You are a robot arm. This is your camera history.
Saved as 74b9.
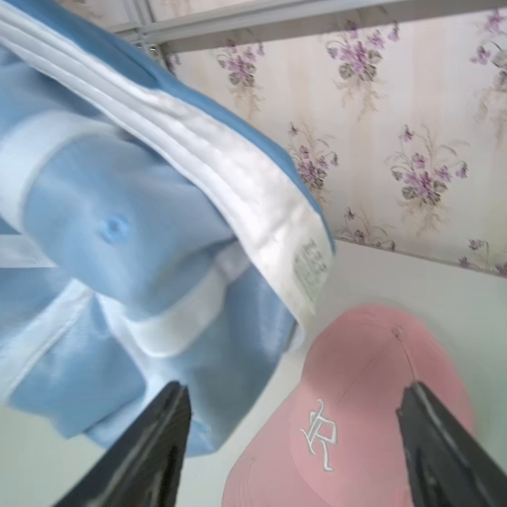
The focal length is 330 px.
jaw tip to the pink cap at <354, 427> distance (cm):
22.8
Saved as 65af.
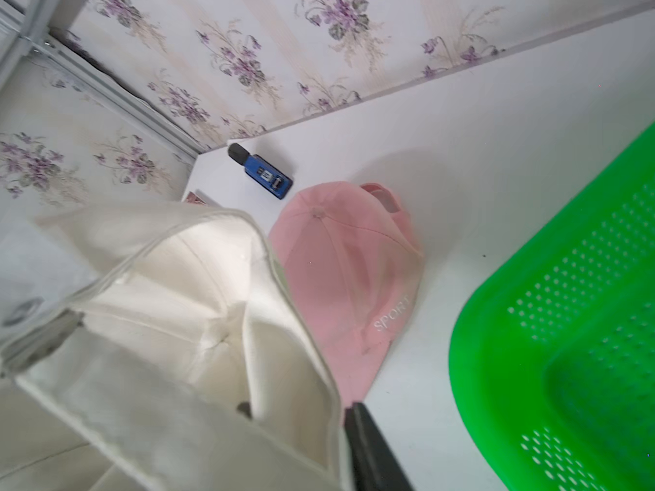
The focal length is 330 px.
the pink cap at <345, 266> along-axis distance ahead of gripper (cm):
20.5
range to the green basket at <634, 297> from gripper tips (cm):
28.3
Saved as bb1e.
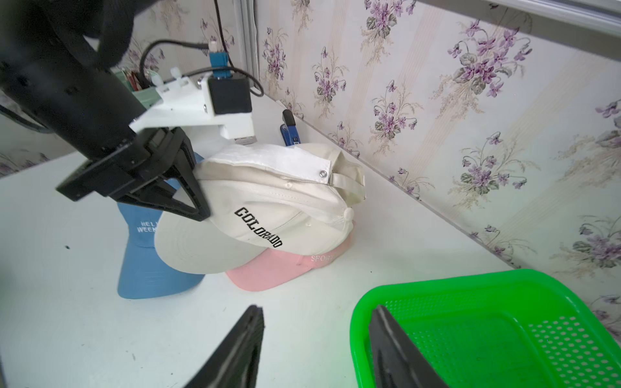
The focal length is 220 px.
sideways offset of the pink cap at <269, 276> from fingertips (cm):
left 7.9
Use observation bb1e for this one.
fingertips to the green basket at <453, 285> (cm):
32.4
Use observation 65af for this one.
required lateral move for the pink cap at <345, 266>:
right
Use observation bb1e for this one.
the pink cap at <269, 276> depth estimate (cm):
38.6
